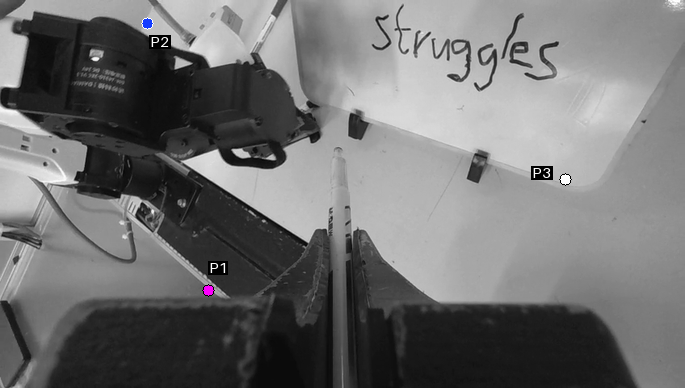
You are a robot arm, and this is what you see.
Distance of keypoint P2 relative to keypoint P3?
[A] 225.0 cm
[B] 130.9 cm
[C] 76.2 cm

[C] 76.2 cm

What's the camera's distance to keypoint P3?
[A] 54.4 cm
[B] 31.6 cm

[B] 31.6 cm

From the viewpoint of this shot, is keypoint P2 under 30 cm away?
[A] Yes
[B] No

[B] No

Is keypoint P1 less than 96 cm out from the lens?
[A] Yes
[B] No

[A] Yes

